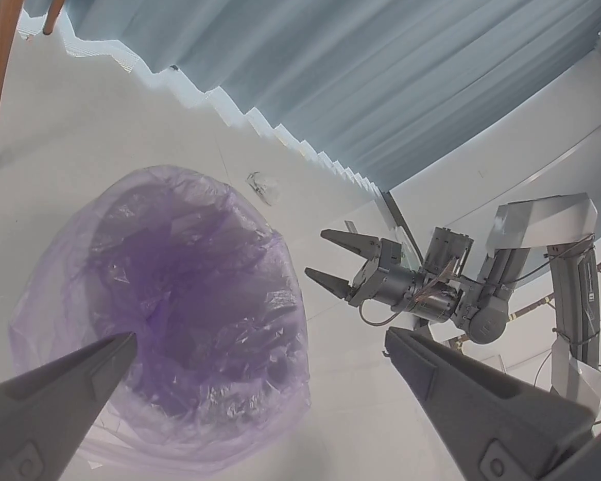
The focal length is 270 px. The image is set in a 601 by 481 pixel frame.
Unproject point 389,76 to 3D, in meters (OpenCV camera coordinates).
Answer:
(0.422, -0.710, 1.043)

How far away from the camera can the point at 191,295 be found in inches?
11.97

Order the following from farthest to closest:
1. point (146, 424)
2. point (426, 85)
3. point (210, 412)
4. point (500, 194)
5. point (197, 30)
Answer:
point (500, 194)
point (426, 85)
point (197, 30)
point (210, 412)
point (146, 424)

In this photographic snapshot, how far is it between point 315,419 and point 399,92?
137.2 cm

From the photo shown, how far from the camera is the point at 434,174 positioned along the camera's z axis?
2493 millimetres

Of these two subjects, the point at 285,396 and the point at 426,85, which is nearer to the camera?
the point at 285,396

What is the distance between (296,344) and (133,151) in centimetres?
48.9

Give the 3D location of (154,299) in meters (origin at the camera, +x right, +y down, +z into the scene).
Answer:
(-0.182, 0.081, 0.307)

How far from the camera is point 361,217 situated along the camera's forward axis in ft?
5.53

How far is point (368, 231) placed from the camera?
5.581ft

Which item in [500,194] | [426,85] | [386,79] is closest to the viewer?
[386,79]

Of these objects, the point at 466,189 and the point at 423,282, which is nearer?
the point at 423,282

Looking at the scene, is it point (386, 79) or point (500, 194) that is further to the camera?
point (500, 194)

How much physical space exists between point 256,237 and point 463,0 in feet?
3.99

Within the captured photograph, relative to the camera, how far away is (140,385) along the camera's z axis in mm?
133

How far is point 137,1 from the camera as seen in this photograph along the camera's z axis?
41.4cm

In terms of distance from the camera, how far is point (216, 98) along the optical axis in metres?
0.85

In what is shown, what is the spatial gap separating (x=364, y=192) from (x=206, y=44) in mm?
1697

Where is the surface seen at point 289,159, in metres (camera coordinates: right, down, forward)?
(-0.042, -0.349, 1.129)

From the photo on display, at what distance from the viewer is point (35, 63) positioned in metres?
0.30

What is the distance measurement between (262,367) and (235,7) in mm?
823

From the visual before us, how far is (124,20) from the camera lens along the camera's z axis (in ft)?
1.45

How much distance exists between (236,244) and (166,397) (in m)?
0.18
